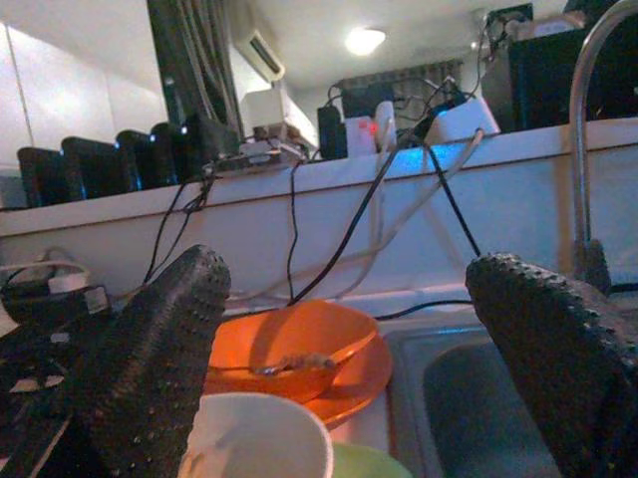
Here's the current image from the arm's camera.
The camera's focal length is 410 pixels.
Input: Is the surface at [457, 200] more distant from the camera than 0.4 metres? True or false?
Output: True
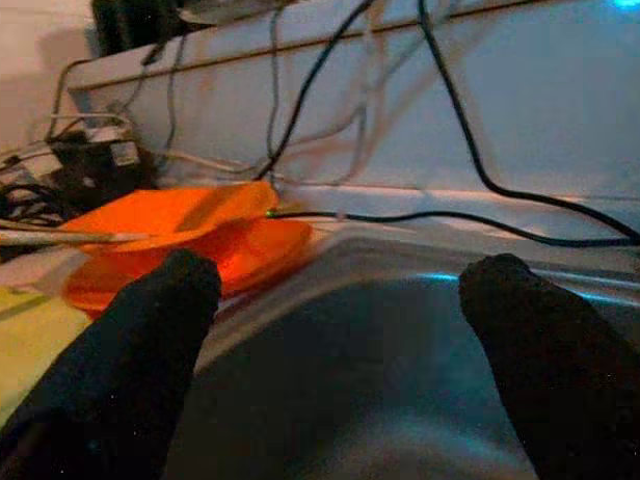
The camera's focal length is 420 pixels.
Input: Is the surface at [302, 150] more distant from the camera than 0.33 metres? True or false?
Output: True
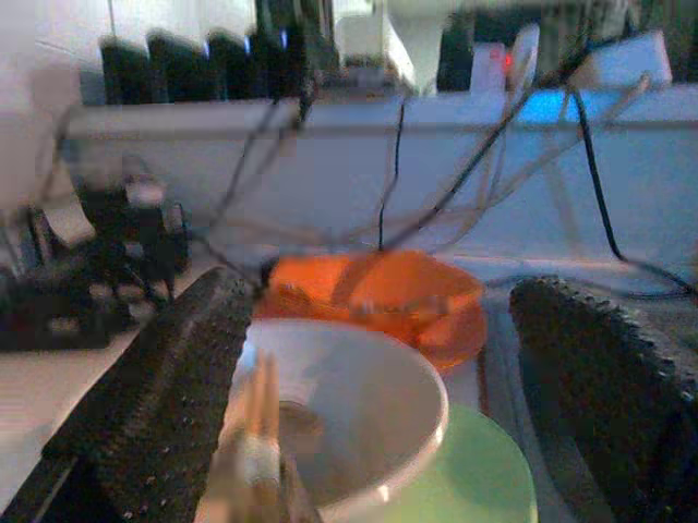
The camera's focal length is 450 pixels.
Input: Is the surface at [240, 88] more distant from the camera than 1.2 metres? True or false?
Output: False
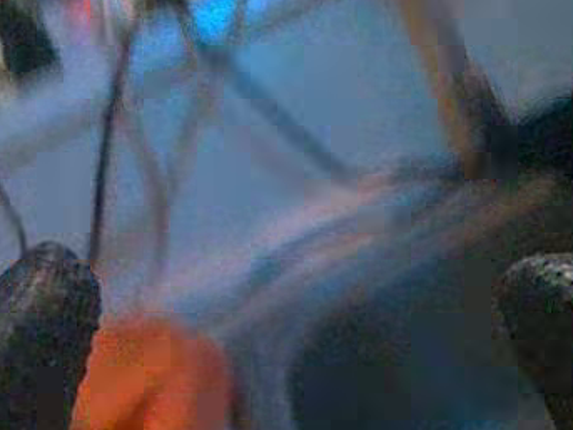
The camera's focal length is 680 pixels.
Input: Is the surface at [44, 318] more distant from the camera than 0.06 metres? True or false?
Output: True
